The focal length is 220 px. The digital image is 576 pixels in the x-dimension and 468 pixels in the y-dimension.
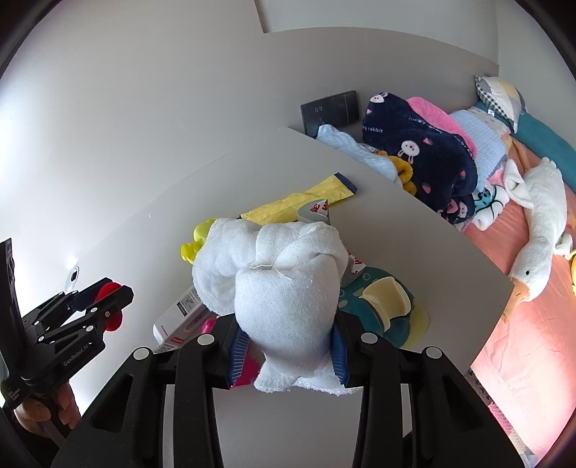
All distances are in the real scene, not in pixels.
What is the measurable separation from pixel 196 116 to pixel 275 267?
362 millimetres

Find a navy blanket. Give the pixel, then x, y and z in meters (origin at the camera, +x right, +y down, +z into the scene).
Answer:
(413, 151), at (0.253, -0.182, 0.365)

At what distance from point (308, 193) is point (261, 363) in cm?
19.3

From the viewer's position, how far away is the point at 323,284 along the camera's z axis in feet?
0.30

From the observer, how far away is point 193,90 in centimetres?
28.9

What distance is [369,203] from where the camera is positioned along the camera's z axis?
0.26 metres

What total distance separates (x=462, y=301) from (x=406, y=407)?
11.5 centimetres

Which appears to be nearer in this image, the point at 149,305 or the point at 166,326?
the point at 166,326

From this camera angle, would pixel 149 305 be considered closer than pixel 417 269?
No

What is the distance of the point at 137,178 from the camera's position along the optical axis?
0.33 meters

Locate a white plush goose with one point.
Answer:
[540, 222]

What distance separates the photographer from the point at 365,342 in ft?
0.24

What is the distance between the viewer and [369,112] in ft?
1.44

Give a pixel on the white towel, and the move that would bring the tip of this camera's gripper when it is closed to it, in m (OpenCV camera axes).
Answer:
(277, 288), offset (-0.005, -0.018, -0.040)

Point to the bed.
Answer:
[504, 342]

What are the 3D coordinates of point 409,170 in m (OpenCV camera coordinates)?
(0.233, -0.136, 0.362)

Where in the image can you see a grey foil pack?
(316, 212)

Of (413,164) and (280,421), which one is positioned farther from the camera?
(413,164)

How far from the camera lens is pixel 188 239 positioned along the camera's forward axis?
28.7cm

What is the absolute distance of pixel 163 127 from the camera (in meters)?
0.30

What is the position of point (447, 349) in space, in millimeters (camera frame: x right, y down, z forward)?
(144, 97, 143)

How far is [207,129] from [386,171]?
0.33 m
